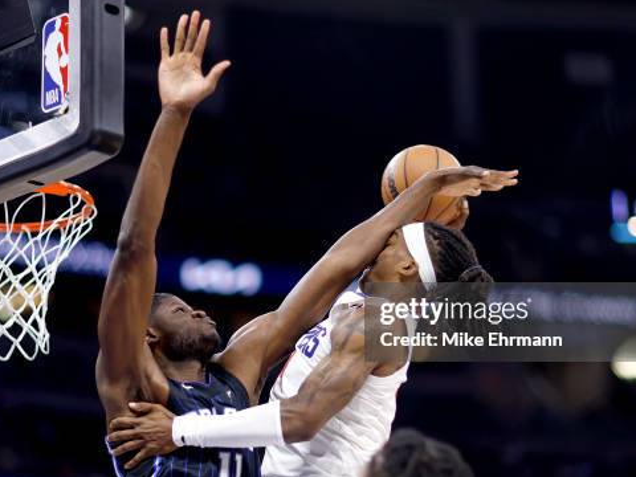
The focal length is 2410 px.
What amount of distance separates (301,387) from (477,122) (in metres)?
13.1

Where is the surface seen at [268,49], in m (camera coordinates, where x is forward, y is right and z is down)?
(20.11, -0.41, -1.58)

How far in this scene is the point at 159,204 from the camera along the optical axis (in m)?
6.74

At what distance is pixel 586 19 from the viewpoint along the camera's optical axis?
68.2 feet

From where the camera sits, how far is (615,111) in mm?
20201

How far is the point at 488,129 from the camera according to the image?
20.2 meters

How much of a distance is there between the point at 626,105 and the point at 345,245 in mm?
12608

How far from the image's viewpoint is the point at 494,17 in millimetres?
20817

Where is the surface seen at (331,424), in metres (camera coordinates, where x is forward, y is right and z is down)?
(7.56, 0.04, 0.58)

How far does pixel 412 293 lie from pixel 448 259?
16 centimetres

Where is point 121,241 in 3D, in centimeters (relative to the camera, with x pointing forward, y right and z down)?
(685, -56, 1)

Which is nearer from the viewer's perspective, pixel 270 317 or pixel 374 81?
pixel 270 317

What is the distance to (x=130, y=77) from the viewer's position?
18.5 meters

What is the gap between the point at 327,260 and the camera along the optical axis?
26.9 feet

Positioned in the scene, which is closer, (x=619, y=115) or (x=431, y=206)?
(x=431, y=206)

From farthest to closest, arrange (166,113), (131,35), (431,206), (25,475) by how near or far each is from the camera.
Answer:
(131,35), (25,475), (431,206), (166,113)

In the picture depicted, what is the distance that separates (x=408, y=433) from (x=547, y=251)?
14709mm

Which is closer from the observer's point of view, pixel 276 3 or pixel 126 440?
pixel 126 440

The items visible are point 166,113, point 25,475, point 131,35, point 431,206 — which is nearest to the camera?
point 166,113

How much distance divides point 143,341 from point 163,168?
64 centimetres

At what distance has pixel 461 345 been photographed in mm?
15761

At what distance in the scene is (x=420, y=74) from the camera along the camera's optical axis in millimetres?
20590

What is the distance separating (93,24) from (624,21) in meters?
14.8
